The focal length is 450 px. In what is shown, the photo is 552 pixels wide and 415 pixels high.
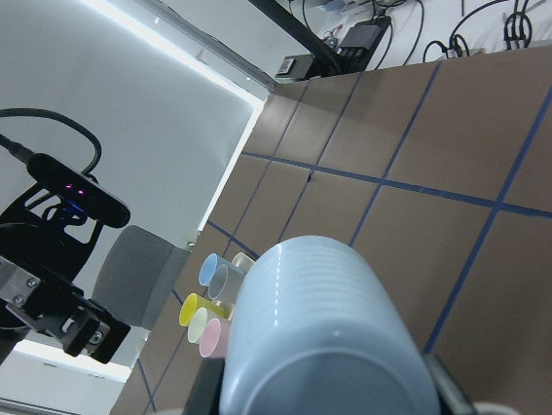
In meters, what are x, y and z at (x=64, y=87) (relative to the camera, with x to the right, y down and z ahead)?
(-0.875, -0.498, 1.904)

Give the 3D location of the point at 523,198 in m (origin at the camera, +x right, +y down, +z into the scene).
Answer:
(0.305, -0.011, 0.552)

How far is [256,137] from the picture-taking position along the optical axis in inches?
53.98

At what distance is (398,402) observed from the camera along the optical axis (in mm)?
110

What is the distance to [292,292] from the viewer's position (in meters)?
0.134

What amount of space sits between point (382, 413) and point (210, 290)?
0.872 meters

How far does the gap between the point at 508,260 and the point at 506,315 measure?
2.62 inches

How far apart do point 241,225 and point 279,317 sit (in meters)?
1.075

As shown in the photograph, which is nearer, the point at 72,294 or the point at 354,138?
the point at 72,294

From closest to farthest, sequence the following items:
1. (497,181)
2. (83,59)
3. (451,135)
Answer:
(497,181) → (451,135) → (83,59)

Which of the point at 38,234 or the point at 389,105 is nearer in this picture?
the point at 38,234

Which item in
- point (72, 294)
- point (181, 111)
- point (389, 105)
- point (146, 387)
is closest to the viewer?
point (72, 294)

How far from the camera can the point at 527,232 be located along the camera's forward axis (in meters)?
0.527

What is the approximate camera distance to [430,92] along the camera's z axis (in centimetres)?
78.7

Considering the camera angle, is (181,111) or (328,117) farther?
(181,111)

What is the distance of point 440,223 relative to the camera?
64.2cm

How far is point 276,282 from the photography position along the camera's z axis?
0.147m

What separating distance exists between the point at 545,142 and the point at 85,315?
0.551m

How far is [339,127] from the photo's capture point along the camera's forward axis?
0.993m

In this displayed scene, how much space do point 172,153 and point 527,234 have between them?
1852 mm

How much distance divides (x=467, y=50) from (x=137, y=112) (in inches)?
62.18

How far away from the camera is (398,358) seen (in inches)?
4.38

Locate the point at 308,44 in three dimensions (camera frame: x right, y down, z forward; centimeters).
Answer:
(8.2, -41.5, 115.8)
